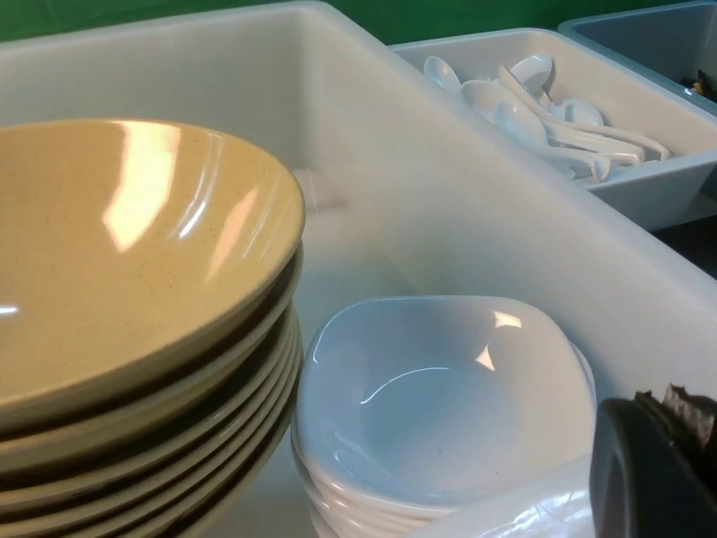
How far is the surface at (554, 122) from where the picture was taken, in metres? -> 0.565 metres
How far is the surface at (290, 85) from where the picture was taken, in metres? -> 0.610 metres
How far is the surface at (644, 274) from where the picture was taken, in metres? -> 0.278 metres
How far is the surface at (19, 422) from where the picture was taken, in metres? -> 0.201 metres
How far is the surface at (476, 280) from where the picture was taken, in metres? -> 0.411 metres
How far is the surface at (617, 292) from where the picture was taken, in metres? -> 0.295 metres
